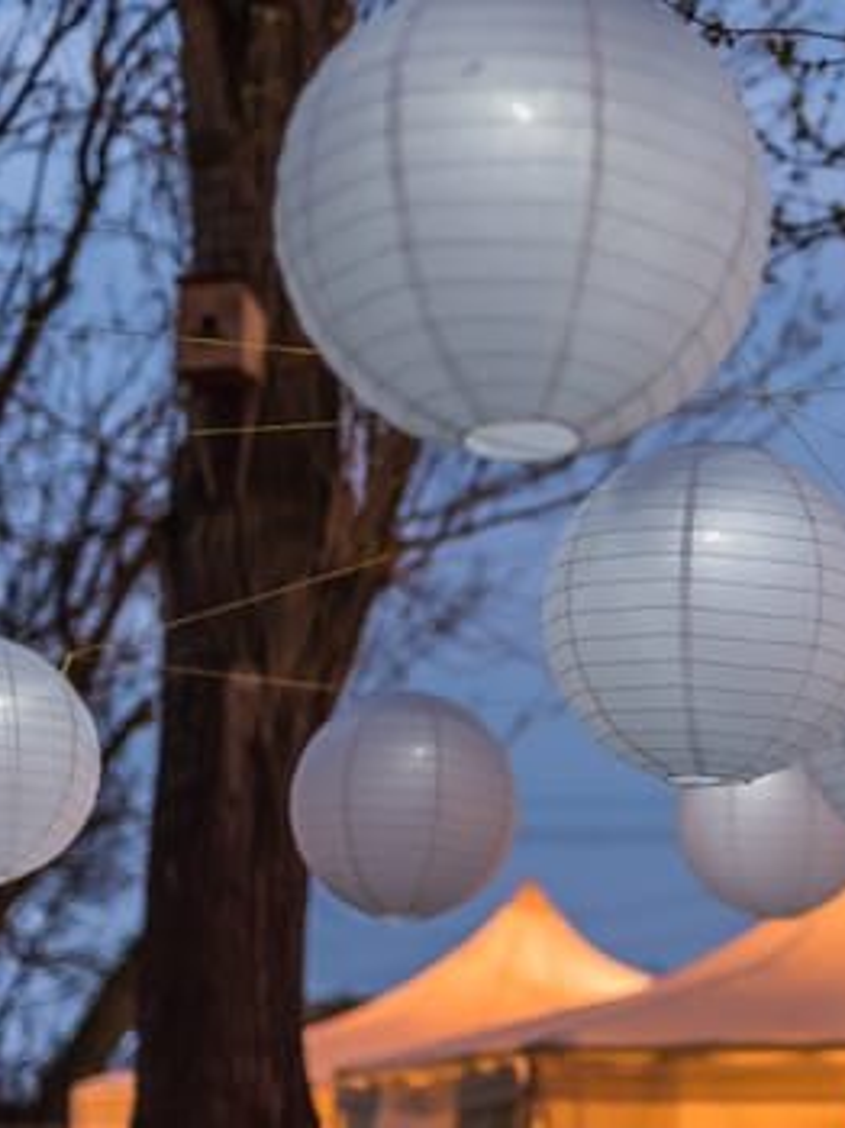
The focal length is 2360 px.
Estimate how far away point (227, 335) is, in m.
6.61
